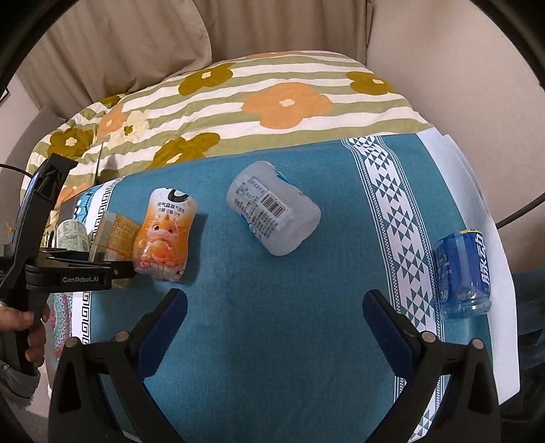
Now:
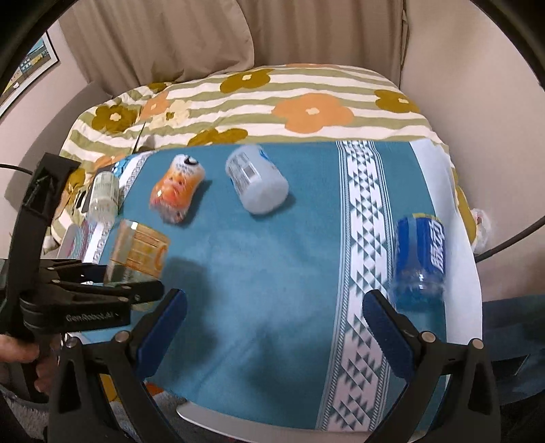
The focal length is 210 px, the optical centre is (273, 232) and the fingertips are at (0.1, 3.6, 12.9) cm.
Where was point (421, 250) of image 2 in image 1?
[473, 270]
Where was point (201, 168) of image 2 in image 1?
[193, 202]
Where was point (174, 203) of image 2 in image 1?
[169, 261]
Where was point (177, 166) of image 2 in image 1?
[161, 206]
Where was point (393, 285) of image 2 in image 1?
[446, 306]
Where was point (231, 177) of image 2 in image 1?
[243, 213]
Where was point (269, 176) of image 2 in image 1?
[300, 208]
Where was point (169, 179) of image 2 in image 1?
[154, 229]
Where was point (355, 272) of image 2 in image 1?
[404, 298]
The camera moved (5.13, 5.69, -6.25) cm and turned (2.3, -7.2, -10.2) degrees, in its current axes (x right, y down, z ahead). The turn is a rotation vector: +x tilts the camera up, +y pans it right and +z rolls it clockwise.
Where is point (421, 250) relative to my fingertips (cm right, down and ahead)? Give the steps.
In image 1: (473, 270)
Lens distortion: too large to triangulate
Depth ≈ 16.3 cm
Right of the camera ≈ 14.2 cm
Down from the camera ≈ 1.8 cm
Offset = (right, down, depth) - fingertips = (14.2, 1.8, 16.3) - (0.1, 3.6, 12.9) = (14.1, -1.8, 3.4) cm
Between the fingers? no
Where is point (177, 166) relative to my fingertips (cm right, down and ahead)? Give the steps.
In image 1: (161, 206)
Lens distortion: too large to triangulate
Depth ≈ 26.4 cm
Right of the camera ≈ -13.4 cm
Down from the camera ≈ -9.2 cm
Offset = (right, down, depth) - fingertips = (-13.4, -9.2, 26.4) - (0.1, 3.6, 12.9) = (-13.5, -12.8, 13.5) cm
Between the fingers? no
